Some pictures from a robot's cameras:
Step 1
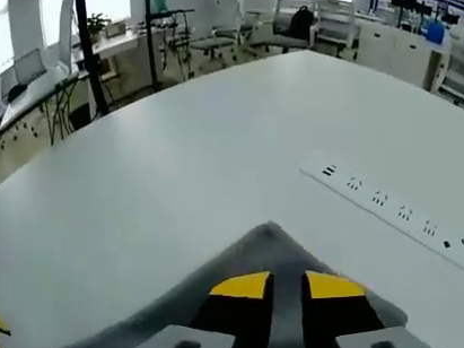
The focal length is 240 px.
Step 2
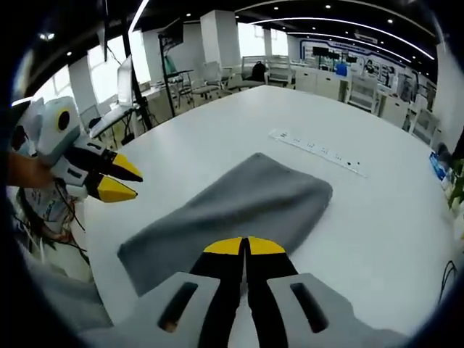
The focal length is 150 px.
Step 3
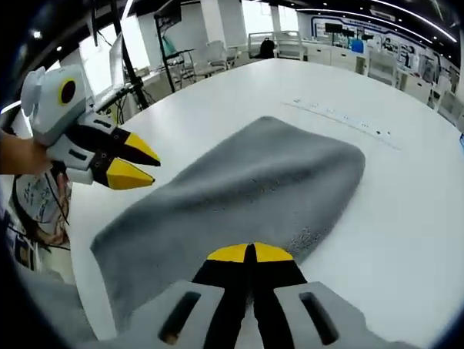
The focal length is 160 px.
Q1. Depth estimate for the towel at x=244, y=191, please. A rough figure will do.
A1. around 18 cm

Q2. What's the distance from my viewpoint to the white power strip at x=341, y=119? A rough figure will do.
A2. around 26 cm

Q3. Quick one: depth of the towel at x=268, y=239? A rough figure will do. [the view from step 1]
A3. around 26 cm

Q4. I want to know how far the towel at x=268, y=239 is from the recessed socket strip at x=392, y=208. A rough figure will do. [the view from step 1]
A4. around 17 cm

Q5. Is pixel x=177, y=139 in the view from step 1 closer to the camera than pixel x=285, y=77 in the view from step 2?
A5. yes

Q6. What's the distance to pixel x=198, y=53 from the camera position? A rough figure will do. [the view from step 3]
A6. around 365 cm

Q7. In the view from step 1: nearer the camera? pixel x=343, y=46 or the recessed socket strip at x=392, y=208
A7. the recessed socket strip at x=392, y=208

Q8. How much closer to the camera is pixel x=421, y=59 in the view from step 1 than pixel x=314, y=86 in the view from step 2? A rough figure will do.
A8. 58 cm

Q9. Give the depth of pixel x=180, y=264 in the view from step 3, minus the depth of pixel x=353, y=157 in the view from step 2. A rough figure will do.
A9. -19 cm

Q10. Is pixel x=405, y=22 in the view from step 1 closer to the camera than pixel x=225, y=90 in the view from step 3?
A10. no

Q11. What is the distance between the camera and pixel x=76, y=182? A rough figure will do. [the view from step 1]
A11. around 37 cm

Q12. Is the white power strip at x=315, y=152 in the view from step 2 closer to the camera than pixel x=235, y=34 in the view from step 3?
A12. yes

